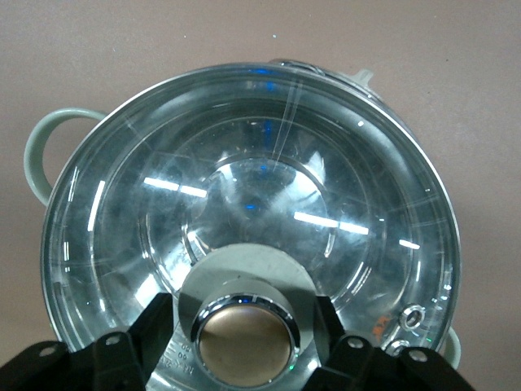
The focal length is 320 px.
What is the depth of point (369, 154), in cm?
17.7
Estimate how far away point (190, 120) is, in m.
0.178
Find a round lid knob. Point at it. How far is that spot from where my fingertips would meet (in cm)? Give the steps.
Where the fingertips would meet: pixel (243, 318), depth: about 16.4 cm
Round lid knob: pixel (244, 341), depth: about 12.7 cm
Forward = object depth - fingertip depth = 12.7 - 16.4 = -3.7 cm
Right of the fingertips: about 0.3 cm
Down from the fingertips: about -0.5 cm
Total distance = sqrt(forward^2 + right^2 + down^2) = sqrt((-3.7)^2 + 0.3^2 + (-0.5)^2) = 3.7 cm
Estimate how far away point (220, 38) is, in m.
0.281
